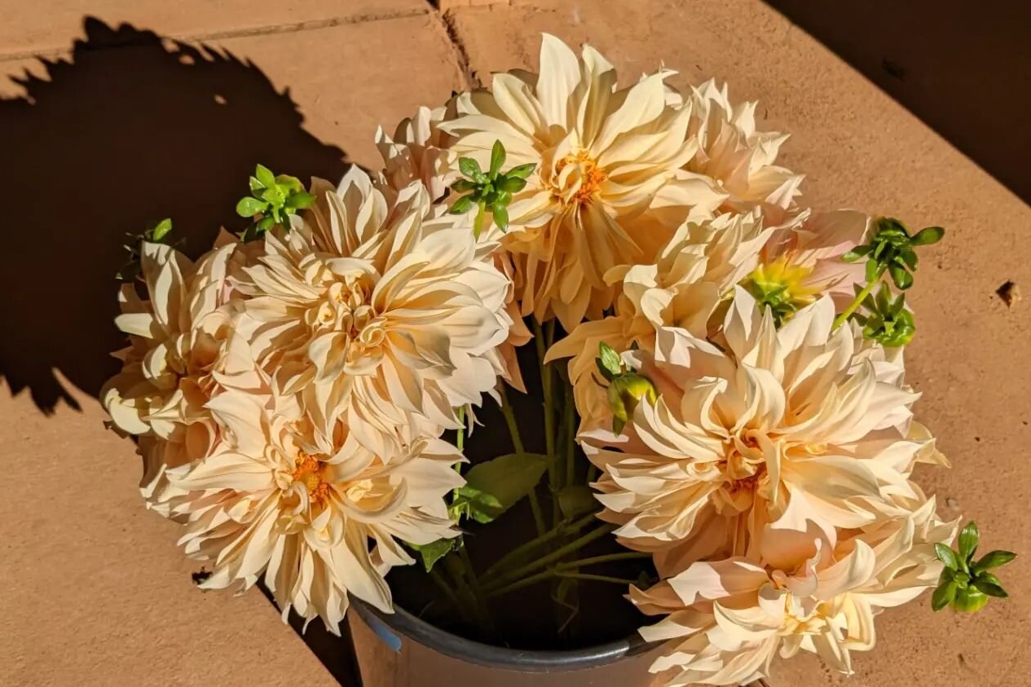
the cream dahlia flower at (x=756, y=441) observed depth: 103 cm
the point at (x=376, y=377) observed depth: 106 cm
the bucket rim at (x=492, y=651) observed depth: 123 cm
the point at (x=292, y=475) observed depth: 109 cm
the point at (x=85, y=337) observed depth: 185 cm
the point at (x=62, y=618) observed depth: 166 cm
